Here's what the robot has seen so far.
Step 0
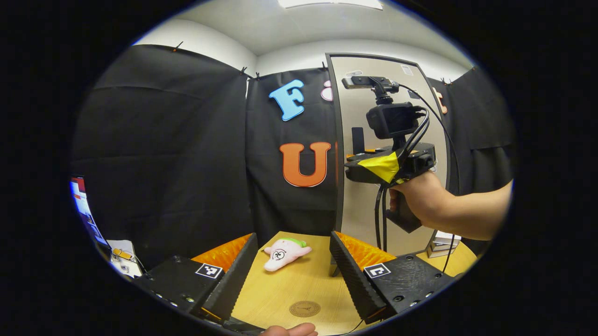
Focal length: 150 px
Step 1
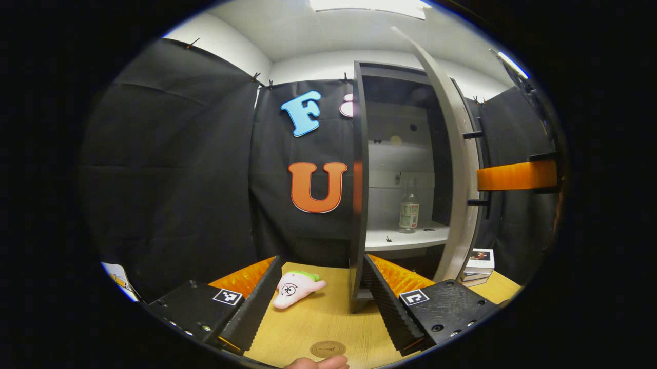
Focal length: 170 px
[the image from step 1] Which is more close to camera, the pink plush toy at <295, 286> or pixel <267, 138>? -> That's the pink plush toy at <295, 286>.
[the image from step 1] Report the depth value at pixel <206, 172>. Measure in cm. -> I'd say 62.1 cm.
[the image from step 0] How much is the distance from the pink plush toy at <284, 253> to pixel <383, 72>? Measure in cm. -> Around 85.1 cm.
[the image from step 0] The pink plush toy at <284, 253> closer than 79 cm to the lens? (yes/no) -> Yes.
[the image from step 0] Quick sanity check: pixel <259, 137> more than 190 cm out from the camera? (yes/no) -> No.
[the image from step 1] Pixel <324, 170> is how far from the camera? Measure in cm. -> 84.9 cm from the camera.
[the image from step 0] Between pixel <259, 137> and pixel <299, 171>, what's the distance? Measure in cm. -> Somewhere around 38.0 cm.
